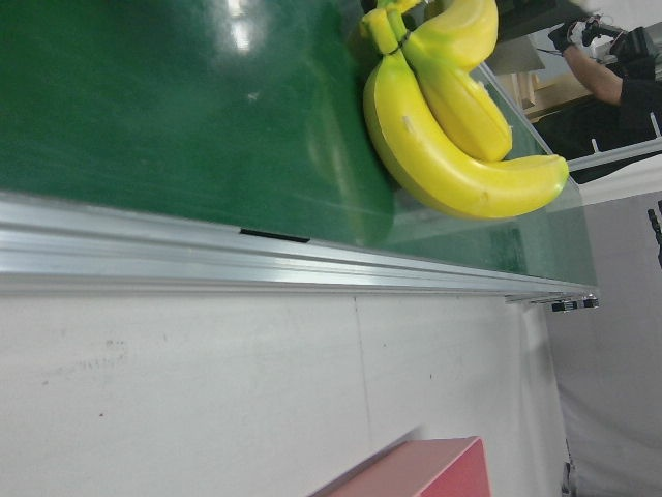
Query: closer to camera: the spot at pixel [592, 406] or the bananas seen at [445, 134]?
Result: bananas seen at [445, 134]
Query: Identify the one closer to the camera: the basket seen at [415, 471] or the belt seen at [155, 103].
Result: belt
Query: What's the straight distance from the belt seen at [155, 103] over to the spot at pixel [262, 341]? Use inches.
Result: 13.7
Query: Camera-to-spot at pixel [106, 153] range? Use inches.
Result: 5.8
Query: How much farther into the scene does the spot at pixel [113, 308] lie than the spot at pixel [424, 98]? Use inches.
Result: 2.2
